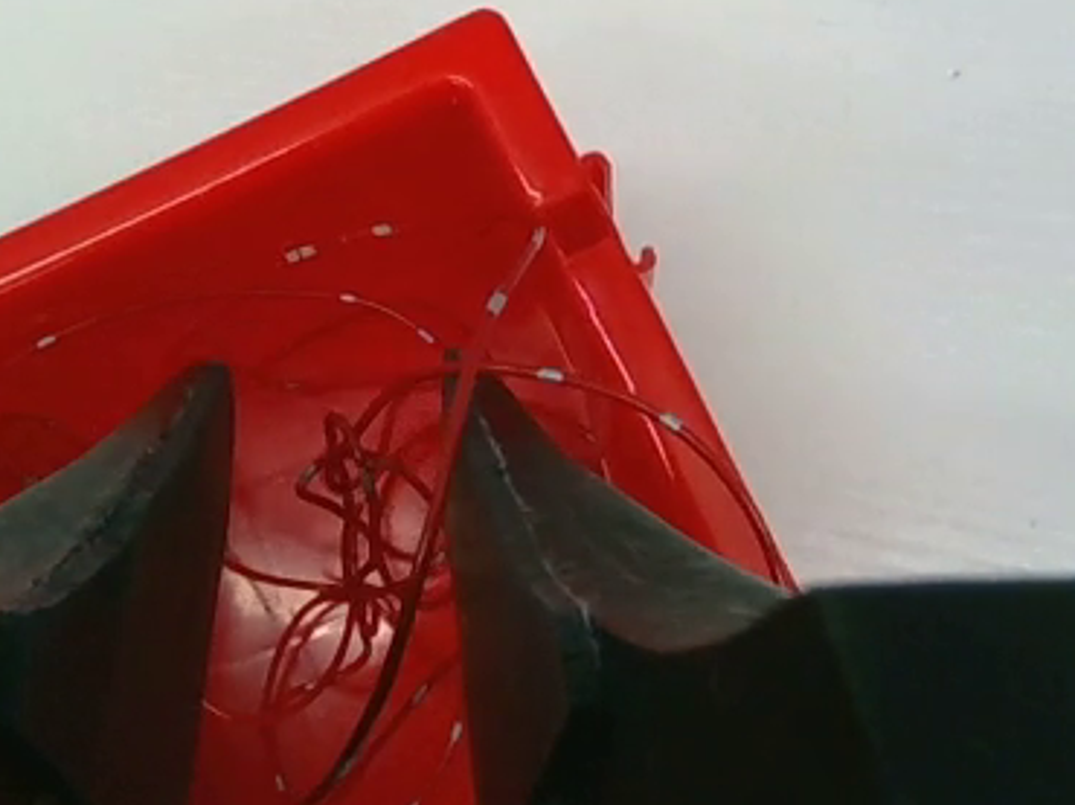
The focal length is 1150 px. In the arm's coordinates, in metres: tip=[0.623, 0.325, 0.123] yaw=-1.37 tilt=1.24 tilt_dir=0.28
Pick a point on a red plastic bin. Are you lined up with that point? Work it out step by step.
Red plastic bin: pixel (347, 228)
Spot straight below the gripper: (424, 464)
Offset right in the image ≈ -0.004 m
Offset up in the image ≈ 0.029 m
Image right, in the arm's axes = (cos(yaw), sin(yaw)) = (cos(-1.37), sin(-1.37)) = (0.199, -0.980)
Image up, in the arm's axes = (-sin(yaw), cos(yaw)) = (0.980, 0.199)
Move = offset right * image right + offset up * image up = -0.004 * (0.199, -0.980) + 0.029 * (0.980, 0.199) = (0.028, 0.010) m
New position = tip + move = (0.623, 0.325) + (0.028, 0.010) = (0.651, 0.335) m
Length of the move = sqrt(0.028^2 + 0.010^2) = 0.030 m
Lined up (within 0.02 m)? 0.030 >= 0.02, so no
